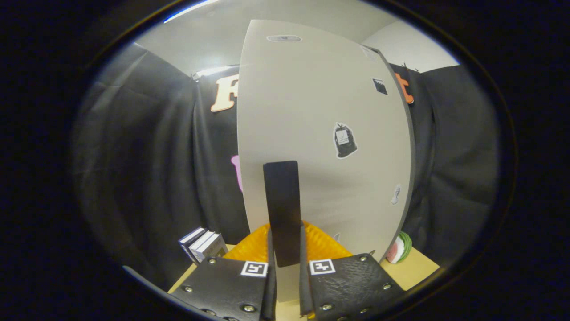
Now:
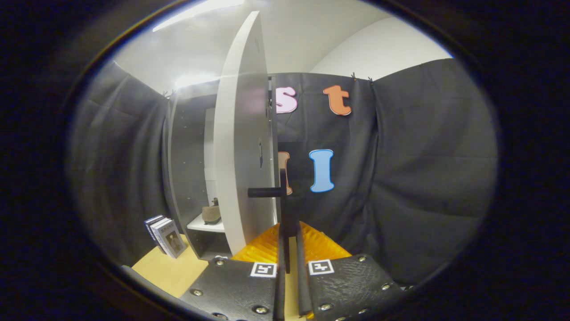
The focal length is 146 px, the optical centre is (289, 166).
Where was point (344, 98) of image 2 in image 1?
[405, 86]
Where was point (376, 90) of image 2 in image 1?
[426, 82]
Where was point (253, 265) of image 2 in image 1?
on the gripper
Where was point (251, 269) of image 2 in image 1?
on the gripper
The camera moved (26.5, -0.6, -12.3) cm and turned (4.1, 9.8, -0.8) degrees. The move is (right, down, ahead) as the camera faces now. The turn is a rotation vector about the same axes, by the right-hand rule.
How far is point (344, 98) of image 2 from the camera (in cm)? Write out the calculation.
Match in image 1: (405, 86)
Lens distortion: too large to triangulate
Depth by eye ≈ 81.7 cm
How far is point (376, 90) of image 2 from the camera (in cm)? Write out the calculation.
Match in image 1: (426, 82)
Lens distortion: too large to triangulate
Depth by eye ≈ 79.1 cm
